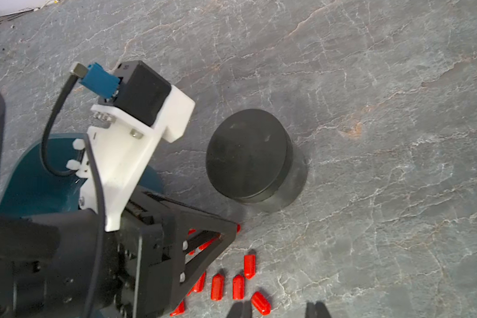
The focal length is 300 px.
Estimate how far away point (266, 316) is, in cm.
24.0
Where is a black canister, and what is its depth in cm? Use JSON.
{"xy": [256, 168], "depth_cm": 21.8}
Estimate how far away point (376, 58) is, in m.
0.281
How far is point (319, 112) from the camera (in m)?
0.282
